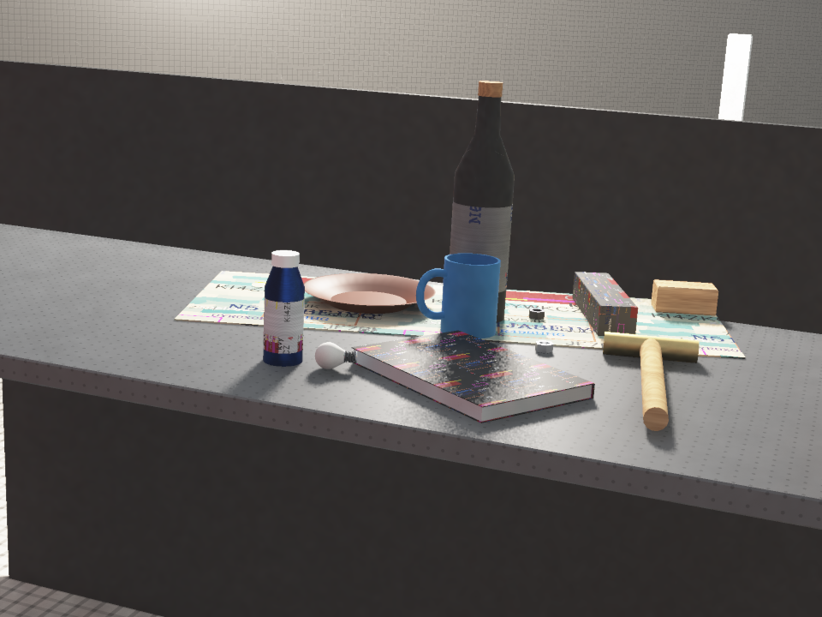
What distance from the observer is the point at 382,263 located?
2173mm

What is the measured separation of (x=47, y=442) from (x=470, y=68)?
247.6 centimetres

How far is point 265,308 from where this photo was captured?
1338 millimetres

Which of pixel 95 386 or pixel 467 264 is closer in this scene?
pixel 95 386

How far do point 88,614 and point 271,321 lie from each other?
1.43 meters

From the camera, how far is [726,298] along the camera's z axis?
197.5cm

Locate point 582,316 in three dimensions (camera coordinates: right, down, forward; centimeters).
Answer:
(22.8, 1.1, 161.3)

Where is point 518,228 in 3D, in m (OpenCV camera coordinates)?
(0.183, -0.136, 2.071)

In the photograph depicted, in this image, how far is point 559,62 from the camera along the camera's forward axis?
462.2 cm

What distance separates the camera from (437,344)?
1393mm

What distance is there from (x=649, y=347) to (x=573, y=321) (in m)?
0.20

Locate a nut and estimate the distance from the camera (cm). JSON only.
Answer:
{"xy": [544, 346], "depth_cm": 144.2}

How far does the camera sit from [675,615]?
2.13 m

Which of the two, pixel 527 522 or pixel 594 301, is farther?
pixel 527 522

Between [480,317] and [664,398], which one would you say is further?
[480,317]

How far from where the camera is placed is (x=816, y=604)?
2035mm

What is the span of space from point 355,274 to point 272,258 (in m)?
0.38

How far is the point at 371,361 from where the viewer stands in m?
1.34
